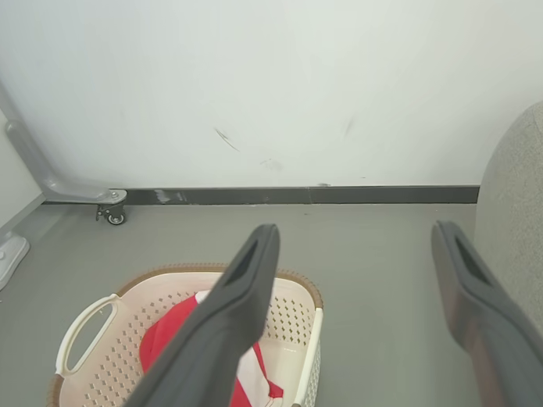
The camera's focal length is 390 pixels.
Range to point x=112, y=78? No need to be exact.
793mm
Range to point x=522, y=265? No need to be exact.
310mm
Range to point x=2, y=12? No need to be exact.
761mm
